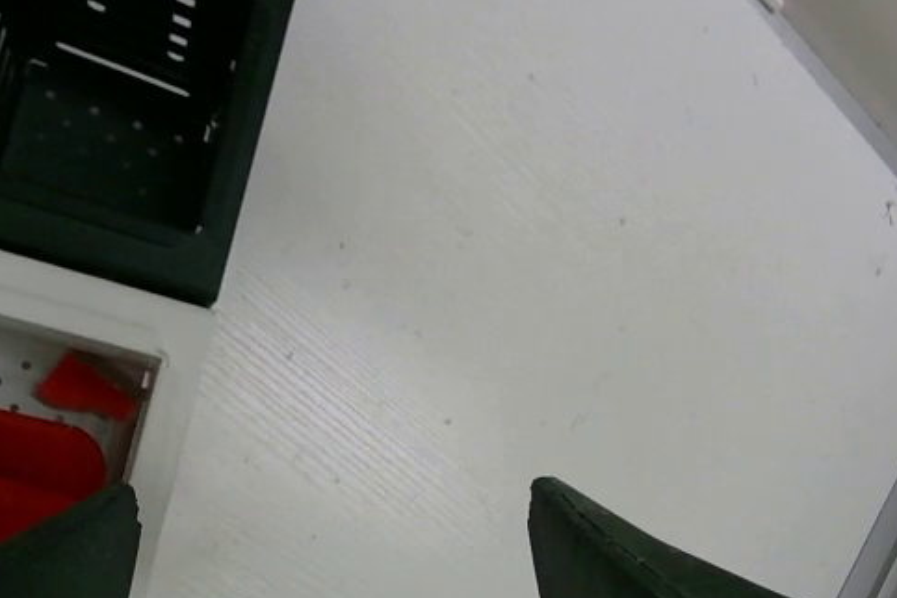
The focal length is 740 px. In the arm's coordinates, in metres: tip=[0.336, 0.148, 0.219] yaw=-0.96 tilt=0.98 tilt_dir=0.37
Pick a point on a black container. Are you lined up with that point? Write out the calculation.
Black container: pixel (54, 108)
Where the gripper would land if lowered vertically: (206, 471)
Error right in the picture ≈ -0.064 m
Error up in the picture ≈ 0.145 m
Picture right, in the arm's axes = (cos(yaw), sin(yaw)) = (cos(-0.96), sin(-0.96)) = (0.574, -0.819)
Picture up, in the arm's axes = (-sin(yaw), cos(yaw)) = (0.819, 0.574)
Move = error right × picture right + error up × picture up = -0.064 × (0.574, -0.819) + 0.145 × (0.819, 0.574) = (0.082, 0.136) m
Target = tip + move = (0.336, 0.148) + (0.082, 0.136) = (0.418, 0.284) m
Length of the move = √(0.082² + 0.136²) = 0.159 m
Lined up (within 0.02 m)? 0.159 ≥ 0.02, so no
